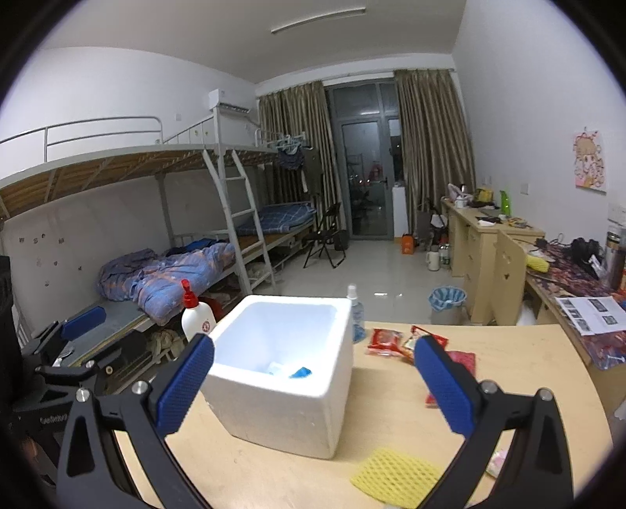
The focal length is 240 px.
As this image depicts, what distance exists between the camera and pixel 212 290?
2232mm

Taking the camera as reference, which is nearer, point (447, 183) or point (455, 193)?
point (455, 193)

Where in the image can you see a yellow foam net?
[395,478]

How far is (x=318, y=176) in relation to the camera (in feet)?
11.39

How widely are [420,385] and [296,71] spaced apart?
446.2 cm

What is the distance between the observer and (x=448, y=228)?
2524mm

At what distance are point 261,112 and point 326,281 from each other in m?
3.22

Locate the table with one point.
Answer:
(520,364)

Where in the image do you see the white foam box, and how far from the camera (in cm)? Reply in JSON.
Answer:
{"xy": [284, 362], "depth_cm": 40.1}

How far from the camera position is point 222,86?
106.70 inches

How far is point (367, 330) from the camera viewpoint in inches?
20.63

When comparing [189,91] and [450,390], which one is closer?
[450,390]

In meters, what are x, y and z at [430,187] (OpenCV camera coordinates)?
(1.686, -1.147, 3.056)

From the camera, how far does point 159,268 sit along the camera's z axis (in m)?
1.36

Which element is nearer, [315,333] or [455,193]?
[315,333]

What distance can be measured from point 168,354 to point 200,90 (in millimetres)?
3259

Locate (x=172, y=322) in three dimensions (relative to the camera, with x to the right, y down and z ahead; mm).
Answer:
(-1132, 445, 1652)

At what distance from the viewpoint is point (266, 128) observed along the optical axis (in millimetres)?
3632

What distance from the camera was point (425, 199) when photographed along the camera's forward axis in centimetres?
308.6

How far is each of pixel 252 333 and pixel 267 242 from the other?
7.913ft
